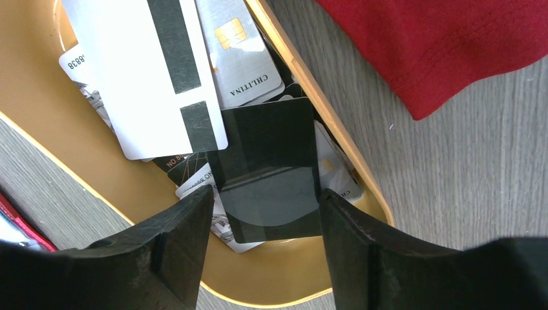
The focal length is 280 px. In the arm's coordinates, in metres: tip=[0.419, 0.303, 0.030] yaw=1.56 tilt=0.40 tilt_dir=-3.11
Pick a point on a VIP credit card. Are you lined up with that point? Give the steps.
VIP credit card: at (139, 37)
Where the gripper would land: (265, 192)
Error right in the image ≈ -0.051 m
Error up in the image ≈ 0.076 m
Image right, in the arm's axes = (cos(yaw), sin(yaw)) = (cos(1.56), sin(1.56)) = (0.011, 1.000)
Image up, in the arm's axes = (-sin(yaw), cos(yaw)) = (-1.000, 0.011)
Move = error right × image right + error up × image up = -0.051 × (0.011, 1.000) + 0.076 × (-1.000, 0.011) = (-0.077, -0.050) m
New position = tip + move = (0.419, 0.303) + (-0.077, -0.050) = (0.342, 0.253) m
Length of the move = √((-0.077)² + (-0.050)²) = 0.092 m
Lined up (within 0.02 m)? 0.092 ≥ 0.02, so no
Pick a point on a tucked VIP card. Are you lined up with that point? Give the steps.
Tucked VIP card: at (202, 179)
Where the gripper would land: (265, 192)
Error right in the image ≈ -0.033 m
Error up in the image ≈ 0.007 m
Image right, in the arm's axes = (cos(yaw), sin(yaw)) = (cos(1.56), sin(1.56)) = (0.011, 1.000)
Image up, in the arm's axes = (-sin(yaw), cos(yaw)) = (-1.000, 0.011)
Move = error right × image right + error up × image up = -0.033 × (0.011, 1.000) + 0.007 × (-1.000, 0.011) = (-0.007, -0.033) m
New position = tip + move = (0.419, 0.303) + (-0.007, -0.033) = (0.412, 0.270) m
Length of the move = √((-0.007)² + (-0.033)²) = 0.034 m
Lined up (within 0.02 m)? 0.034 ≥ 0.02, so no
